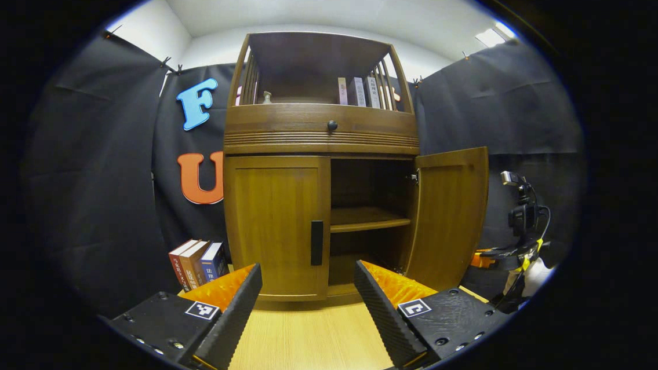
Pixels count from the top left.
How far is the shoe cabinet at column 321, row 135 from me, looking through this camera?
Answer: around 43.3 centimeters
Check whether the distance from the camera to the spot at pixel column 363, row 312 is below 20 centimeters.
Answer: no
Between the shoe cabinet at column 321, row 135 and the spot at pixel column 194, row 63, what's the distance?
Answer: around 111.1 centimeters
